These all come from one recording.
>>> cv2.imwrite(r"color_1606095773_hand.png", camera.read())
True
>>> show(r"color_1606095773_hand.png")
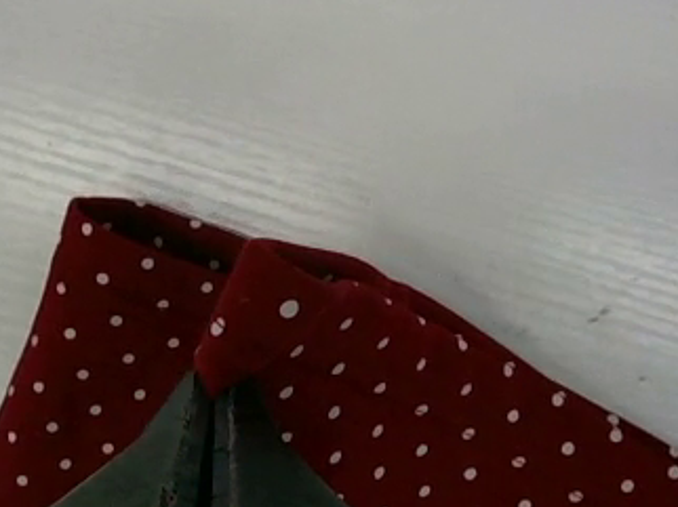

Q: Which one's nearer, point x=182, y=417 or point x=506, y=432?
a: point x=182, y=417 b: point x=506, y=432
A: a
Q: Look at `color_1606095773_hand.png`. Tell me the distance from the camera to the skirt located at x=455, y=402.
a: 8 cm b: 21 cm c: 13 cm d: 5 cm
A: b
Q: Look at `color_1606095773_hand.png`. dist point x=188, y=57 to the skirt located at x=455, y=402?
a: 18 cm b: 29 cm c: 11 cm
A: c
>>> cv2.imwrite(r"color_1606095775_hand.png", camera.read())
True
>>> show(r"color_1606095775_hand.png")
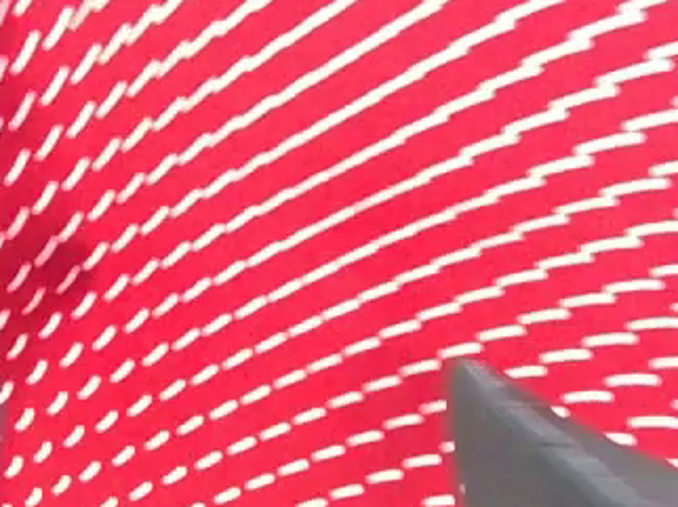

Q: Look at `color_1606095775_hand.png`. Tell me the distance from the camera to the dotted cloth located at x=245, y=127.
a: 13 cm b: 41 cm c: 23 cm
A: c
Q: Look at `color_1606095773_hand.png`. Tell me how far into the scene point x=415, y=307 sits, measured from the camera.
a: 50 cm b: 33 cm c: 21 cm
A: c
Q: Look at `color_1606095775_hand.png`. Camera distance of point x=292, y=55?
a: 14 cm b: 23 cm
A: b
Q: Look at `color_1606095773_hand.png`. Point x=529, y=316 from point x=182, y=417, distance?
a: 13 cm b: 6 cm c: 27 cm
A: a
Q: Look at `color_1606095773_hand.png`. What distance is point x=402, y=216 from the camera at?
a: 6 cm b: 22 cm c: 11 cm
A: b
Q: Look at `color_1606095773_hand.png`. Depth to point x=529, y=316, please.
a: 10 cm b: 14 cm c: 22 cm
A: c
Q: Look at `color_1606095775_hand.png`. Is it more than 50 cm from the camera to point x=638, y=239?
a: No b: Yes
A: a
